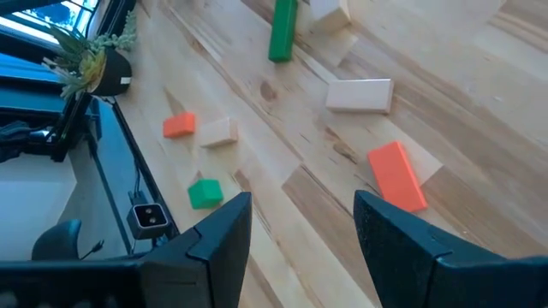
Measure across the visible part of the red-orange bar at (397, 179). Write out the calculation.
Real size ≈ 3.2 cm
Edge pixels: (379, 187), (414, 172)
Apparent size = √((414 - 379)² + (187 - 172)²) = 38 px
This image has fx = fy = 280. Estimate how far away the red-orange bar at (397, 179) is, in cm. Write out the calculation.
Distance = focal length · real size / apparent size = 280 · 3.2 / 38 = 23.6 cm
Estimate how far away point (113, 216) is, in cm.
244.3
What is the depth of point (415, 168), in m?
0.242
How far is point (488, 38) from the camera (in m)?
0.222
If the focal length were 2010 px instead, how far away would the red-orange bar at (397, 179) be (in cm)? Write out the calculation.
Distance = focal length · real size / apparent size = 2010 · 3.2 / 38 = 169.3 cm
